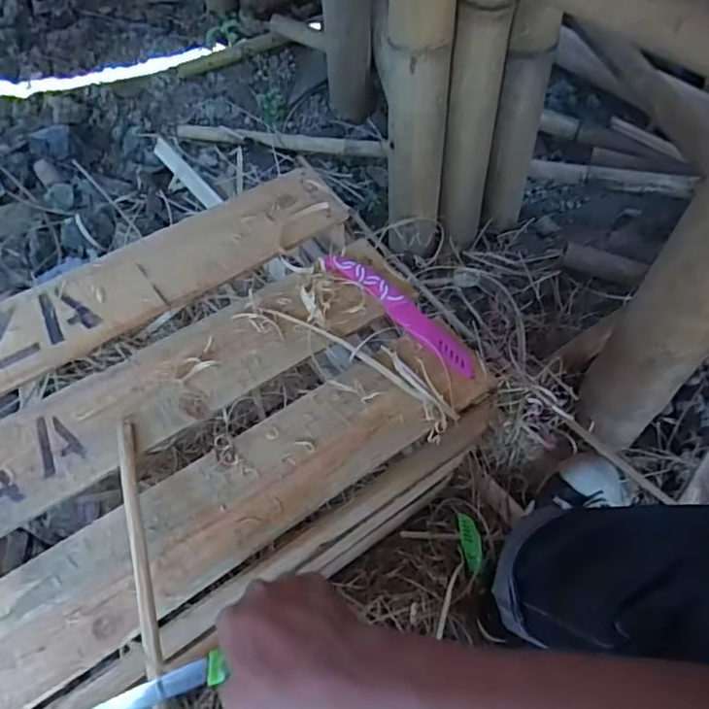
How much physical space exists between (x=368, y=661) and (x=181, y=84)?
4.480 ft

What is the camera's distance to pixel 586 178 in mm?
1081

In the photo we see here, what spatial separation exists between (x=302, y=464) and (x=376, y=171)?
2.889ft

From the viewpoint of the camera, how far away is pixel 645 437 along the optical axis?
85.5 cm

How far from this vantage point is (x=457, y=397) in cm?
54.8

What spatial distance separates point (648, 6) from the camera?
0.383 m

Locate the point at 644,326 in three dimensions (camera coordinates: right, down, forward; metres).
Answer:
(0.311, -0.030, 0.642)

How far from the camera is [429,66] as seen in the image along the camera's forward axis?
77.4 centimetres

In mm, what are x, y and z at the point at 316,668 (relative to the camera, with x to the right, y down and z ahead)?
(-23, 190, 361)

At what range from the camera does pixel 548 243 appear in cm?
111.4

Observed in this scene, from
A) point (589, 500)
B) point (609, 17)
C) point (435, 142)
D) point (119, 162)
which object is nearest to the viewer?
point (609, 17)

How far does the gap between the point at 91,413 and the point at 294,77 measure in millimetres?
1099

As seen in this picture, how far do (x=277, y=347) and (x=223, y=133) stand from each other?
87.7 centimetres

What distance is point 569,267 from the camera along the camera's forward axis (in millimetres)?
1037

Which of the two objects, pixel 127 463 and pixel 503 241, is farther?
pixel 503 241

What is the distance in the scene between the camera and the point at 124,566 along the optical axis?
458 millimetres

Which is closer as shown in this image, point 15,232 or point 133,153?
point 15,232

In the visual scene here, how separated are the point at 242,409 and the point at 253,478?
0.388 meters

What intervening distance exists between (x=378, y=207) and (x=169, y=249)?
2.056 feet

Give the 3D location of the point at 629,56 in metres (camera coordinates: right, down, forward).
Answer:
(0.354, -0.383, 0.769)

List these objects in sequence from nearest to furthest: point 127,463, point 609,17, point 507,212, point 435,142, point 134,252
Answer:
point 609,17 < point 127,463 < point 134,252 < point 435,142 < point 507,212

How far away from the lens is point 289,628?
1.237 ft
